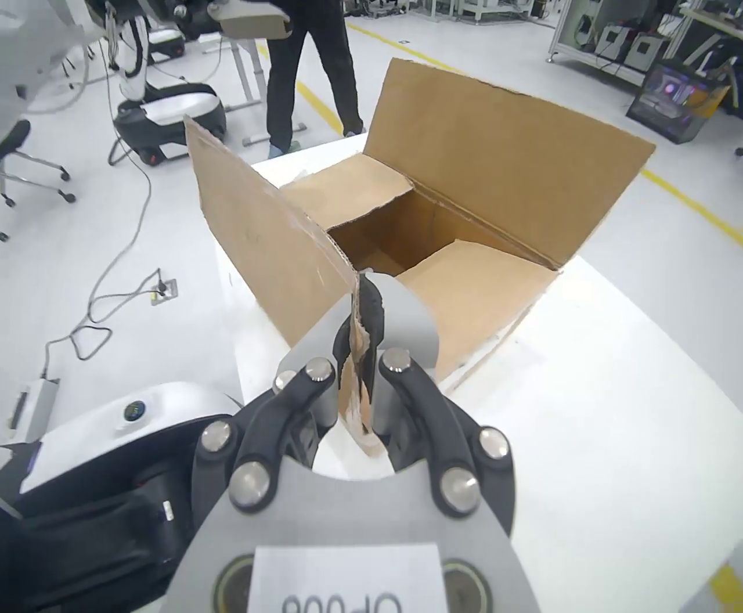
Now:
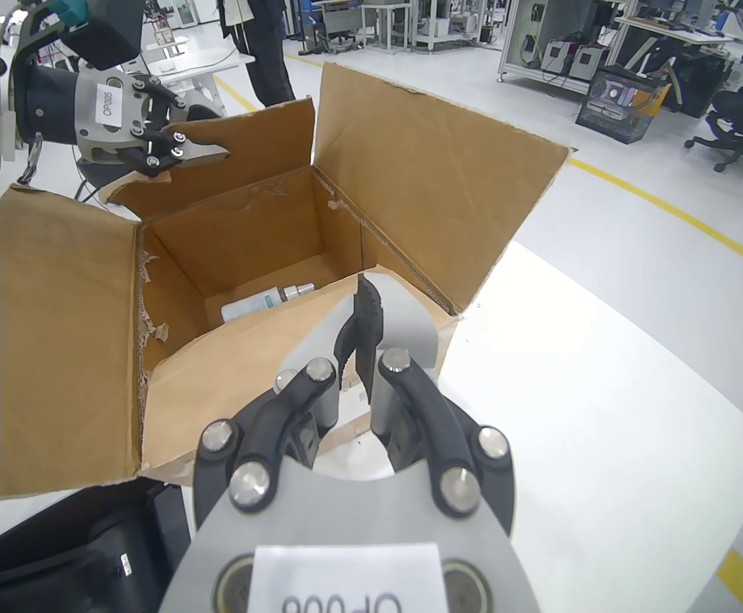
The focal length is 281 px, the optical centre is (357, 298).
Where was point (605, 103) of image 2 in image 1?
[659, 98]
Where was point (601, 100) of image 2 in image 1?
[656, 95]
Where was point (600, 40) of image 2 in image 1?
[661, 29]
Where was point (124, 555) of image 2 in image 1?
[166, 501]
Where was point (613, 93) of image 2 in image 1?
[669, 88]
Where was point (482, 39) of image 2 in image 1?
[533, 13]
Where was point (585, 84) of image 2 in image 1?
[640, 75]
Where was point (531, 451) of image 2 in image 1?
[568, 450]
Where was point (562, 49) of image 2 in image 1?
[620, 34]
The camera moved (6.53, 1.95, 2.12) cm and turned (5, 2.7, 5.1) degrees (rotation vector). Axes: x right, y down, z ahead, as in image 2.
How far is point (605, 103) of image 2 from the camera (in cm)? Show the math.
Same point in image 1: (659, 98)
Lens distortion: too large to triangulate
Depth ~ 183.8 cm
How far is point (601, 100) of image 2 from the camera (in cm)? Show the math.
Same point in image 1: (656, 95)
Lens distortion: too large to triangulate
Depth ~ 185.1 cm
